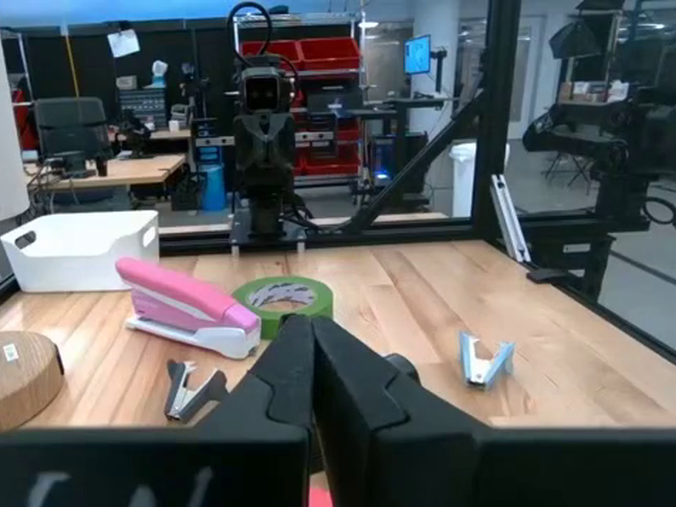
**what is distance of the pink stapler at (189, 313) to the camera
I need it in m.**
Measured from the camera, the pink stapler at (189, 313) is 0.473 meters away.

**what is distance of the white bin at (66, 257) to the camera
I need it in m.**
Measured from the camera, the white bin at (66, 257) is 0.607 meters away.

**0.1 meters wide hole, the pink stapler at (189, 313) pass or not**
Yes.

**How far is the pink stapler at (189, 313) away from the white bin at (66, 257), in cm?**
The real-world distance between the pink stapler at (189, 313) and the white bin at (66, 257) is approximately 23.7 centimeters.

